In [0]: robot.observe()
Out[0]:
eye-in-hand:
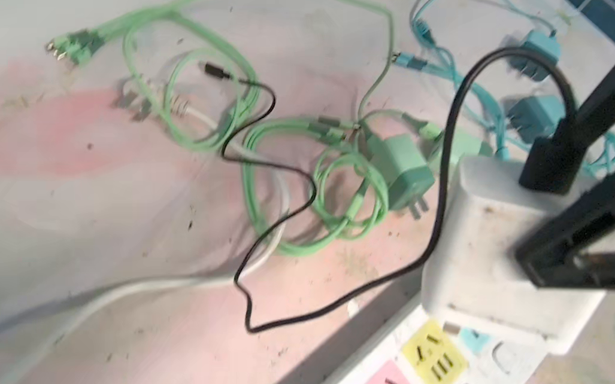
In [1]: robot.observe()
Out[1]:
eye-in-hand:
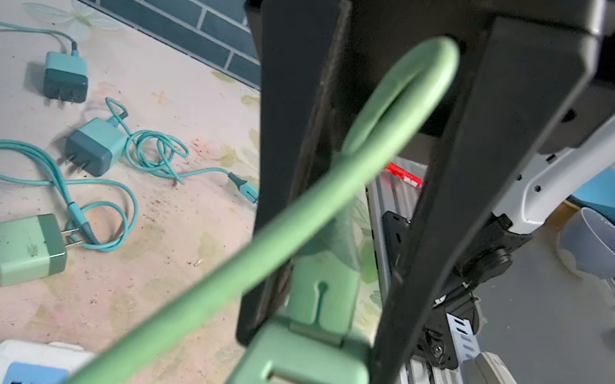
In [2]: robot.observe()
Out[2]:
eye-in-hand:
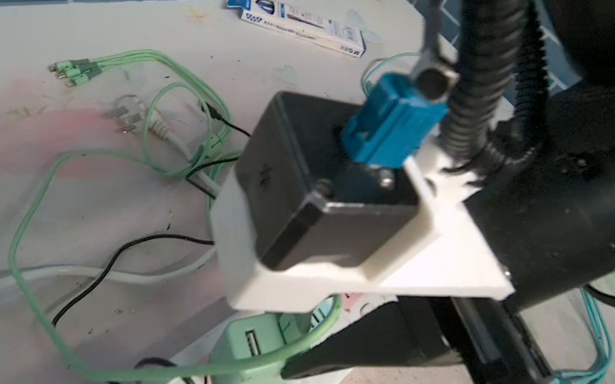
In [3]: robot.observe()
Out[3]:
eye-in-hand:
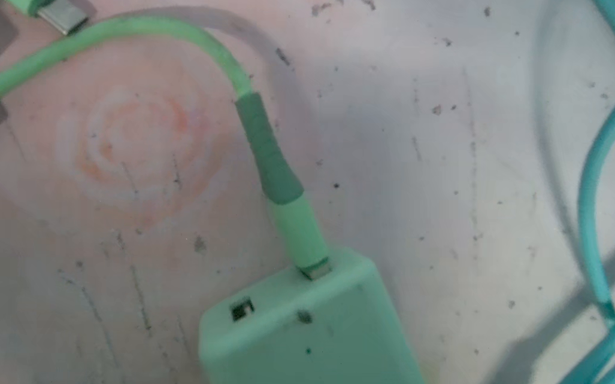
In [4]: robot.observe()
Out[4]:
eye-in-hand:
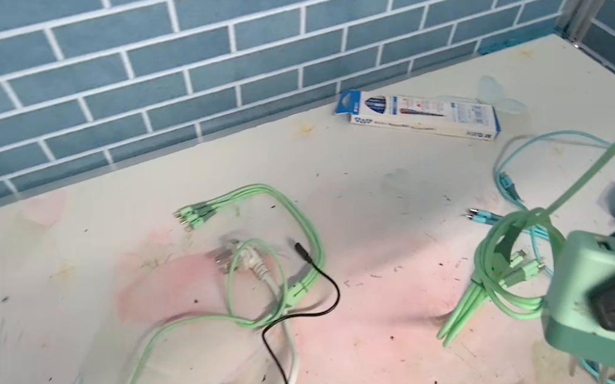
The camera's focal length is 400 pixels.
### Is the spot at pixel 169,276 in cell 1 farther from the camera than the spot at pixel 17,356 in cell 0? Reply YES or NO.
YES

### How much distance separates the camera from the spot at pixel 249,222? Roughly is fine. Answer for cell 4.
about 45cm

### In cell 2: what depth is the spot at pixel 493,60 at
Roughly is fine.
about 7cm

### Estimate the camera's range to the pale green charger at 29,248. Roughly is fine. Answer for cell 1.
about 28cm

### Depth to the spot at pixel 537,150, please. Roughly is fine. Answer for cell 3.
about 12cm

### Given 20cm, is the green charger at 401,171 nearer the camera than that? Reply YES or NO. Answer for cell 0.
NO

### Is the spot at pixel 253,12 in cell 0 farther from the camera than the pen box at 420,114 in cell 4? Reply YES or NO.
NO

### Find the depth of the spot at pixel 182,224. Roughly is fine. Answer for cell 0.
about 29cm

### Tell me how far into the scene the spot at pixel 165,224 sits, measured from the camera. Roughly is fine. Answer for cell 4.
about 45cm

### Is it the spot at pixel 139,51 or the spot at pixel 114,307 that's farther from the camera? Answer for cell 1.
the spot at pixel 139,51

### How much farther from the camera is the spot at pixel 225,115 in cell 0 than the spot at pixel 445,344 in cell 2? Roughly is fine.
21cm

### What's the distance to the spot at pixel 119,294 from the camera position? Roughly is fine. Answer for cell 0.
about 25cm

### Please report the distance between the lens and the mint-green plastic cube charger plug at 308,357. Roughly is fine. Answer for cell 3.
about 8cm

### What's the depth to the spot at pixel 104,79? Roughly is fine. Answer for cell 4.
about 44cm

